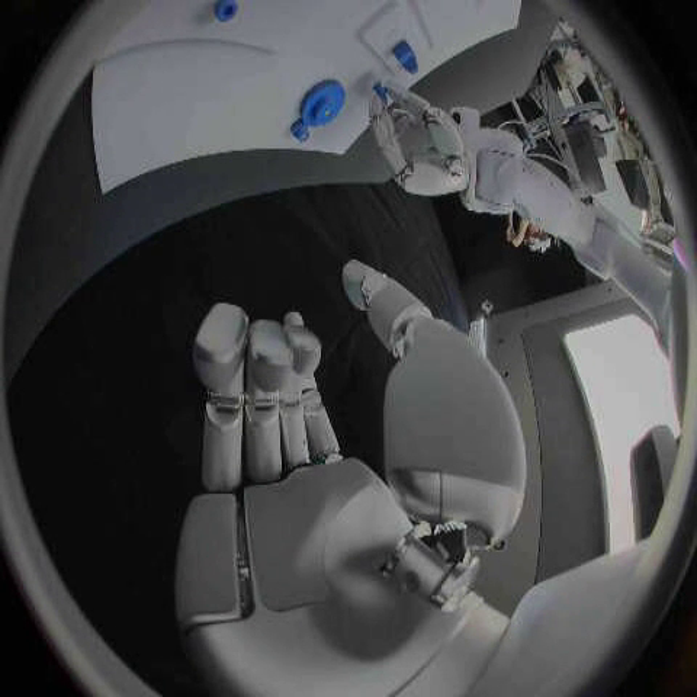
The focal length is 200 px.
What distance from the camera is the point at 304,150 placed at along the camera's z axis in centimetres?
25.5

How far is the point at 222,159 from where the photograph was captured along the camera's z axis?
16.7cm

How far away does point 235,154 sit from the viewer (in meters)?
0.175

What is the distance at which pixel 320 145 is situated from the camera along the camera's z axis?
0.873ft

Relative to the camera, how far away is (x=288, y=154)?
24.5 centimetres

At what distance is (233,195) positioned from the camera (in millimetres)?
246

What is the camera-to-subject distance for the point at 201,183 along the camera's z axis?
175mm

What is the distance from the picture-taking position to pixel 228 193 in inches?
9.28

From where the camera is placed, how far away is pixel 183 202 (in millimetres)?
176
